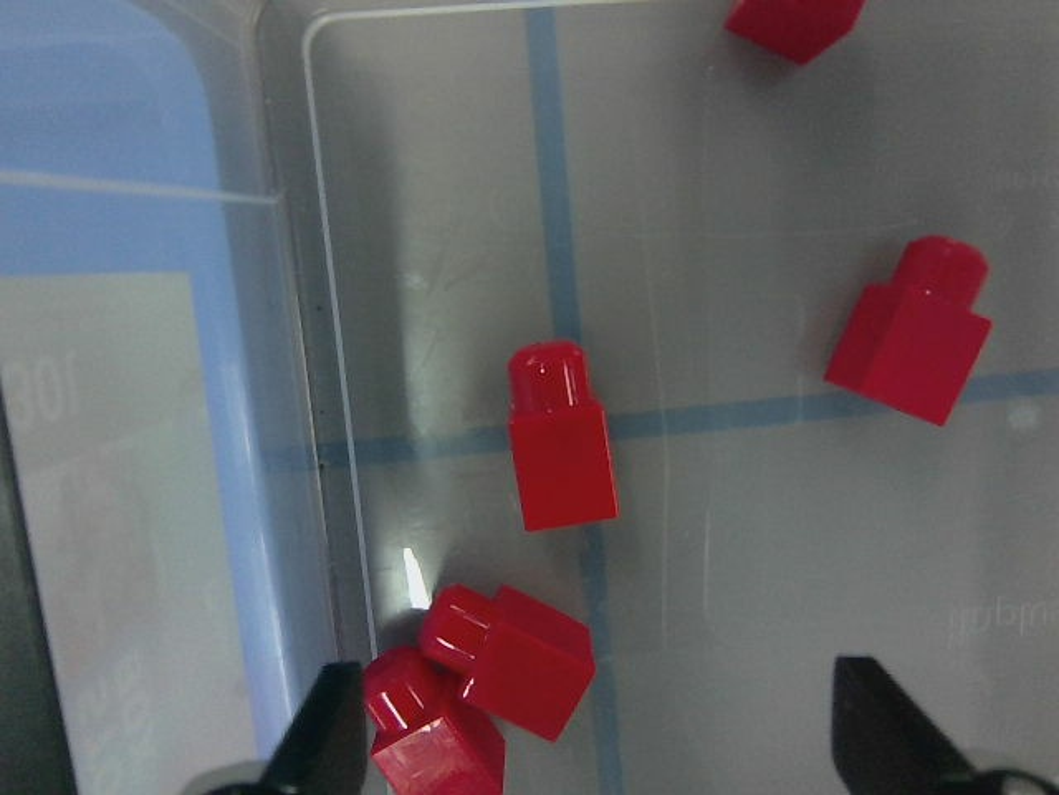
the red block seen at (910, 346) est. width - 1.6 in.
